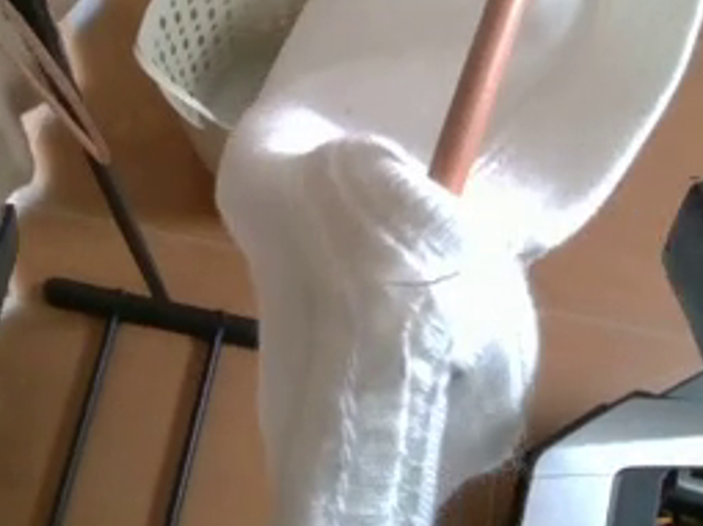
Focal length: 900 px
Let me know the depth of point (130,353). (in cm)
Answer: 127.1 cm.
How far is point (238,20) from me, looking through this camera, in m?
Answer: 1.303 m.
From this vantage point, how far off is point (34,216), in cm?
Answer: 131.9 cm.
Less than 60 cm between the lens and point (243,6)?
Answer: Nope.
